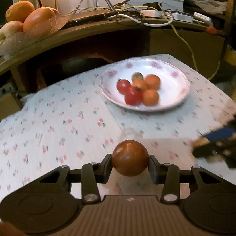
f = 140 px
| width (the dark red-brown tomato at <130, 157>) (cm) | 4 |
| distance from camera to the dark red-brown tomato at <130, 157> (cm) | 13 |
